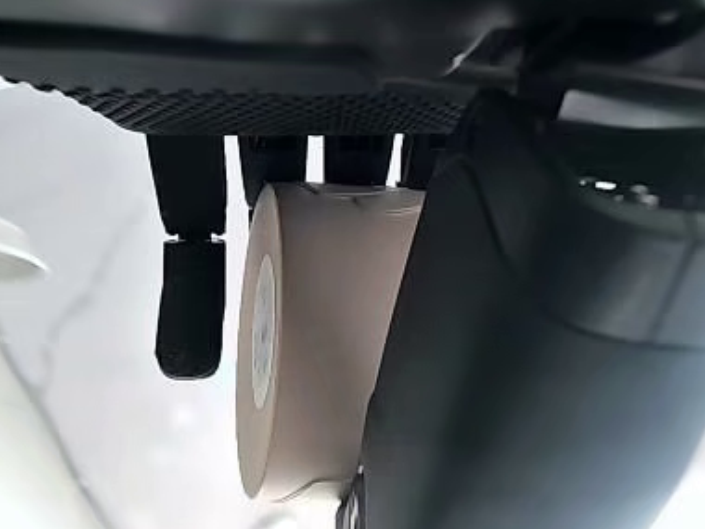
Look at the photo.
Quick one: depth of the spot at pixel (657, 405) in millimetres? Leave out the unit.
63
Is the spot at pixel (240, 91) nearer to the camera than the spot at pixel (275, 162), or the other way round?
spot at pixel (240, 91)
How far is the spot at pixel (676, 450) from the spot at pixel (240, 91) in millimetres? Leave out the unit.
66
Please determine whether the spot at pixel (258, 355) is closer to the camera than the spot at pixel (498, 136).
No
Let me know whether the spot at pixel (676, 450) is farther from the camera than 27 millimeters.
Yes
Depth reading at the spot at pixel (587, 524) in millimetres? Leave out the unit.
72
